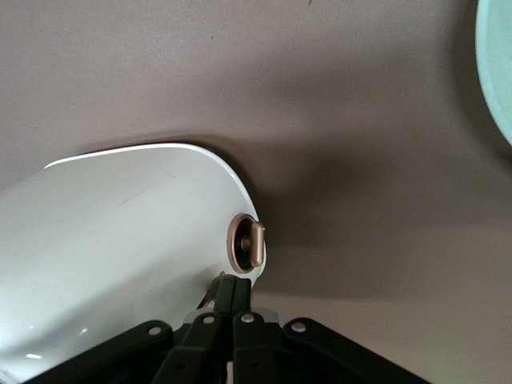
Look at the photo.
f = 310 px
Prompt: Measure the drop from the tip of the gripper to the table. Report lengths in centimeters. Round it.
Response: Approx. 9 cm.

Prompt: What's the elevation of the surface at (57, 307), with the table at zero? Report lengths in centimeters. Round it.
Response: Approx. 14 cm.

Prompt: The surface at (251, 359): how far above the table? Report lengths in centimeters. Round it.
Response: Approx. 14 cm.

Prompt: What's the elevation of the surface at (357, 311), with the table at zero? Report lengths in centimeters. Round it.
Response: Approx. 0 cm.

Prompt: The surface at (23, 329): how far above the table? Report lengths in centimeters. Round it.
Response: Approx. 15 cm.

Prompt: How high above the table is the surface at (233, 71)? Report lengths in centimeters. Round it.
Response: Approx. 0 cm.

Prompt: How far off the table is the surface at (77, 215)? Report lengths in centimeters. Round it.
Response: Approx. 10 cm.

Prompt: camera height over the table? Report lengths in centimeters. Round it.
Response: Approx. 19 cm.

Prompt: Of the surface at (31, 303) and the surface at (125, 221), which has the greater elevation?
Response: The surface at (31, 303).

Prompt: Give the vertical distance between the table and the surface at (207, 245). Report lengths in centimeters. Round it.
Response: Approx. 7 cm.

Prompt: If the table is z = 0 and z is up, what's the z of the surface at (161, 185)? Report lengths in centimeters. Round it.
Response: Approx. 6 cm.

